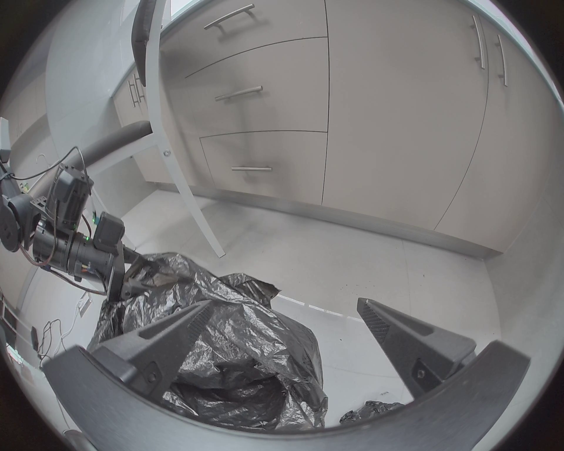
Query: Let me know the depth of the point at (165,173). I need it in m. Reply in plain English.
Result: Roughly 0.703m.
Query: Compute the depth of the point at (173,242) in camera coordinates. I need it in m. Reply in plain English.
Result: It's roughly 0.561m from the lens.
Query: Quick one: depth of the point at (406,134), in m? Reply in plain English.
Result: Roughly 0.247m from the viewpoint.
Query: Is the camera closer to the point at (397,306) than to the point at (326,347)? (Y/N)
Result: N
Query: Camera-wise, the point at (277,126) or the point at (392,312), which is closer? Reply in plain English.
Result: Closer: the point at (392,312)
